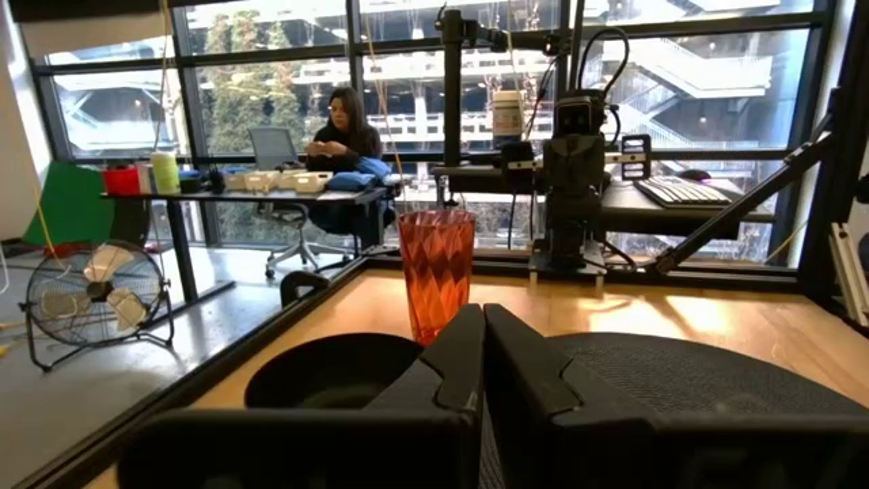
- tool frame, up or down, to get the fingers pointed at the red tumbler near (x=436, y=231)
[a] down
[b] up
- [a]
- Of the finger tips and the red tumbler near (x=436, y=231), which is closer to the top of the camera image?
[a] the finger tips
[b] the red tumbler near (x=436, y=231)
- [b]
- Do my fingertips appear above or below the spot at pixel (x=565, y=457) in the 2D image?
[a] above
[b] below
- [a]
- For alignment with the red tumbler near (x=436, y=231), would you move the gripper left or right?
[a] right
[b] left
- [b]
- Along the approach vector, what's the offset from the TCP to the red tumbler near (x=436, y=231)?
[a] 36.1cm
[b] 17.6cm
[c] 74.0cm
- [a]
